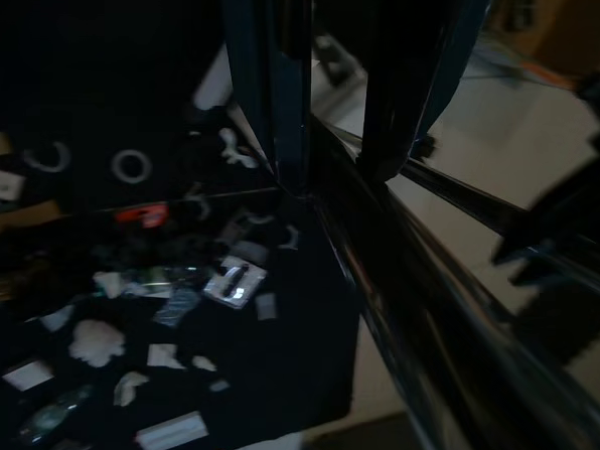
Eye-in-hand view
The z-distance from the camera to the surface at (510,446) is 59 mm.
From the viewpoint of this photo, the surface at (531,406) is 62 mm away.
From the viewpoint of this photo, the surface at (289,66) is 66 mm away.
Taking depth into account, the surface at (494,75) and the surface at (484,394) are 1040 mm apart.
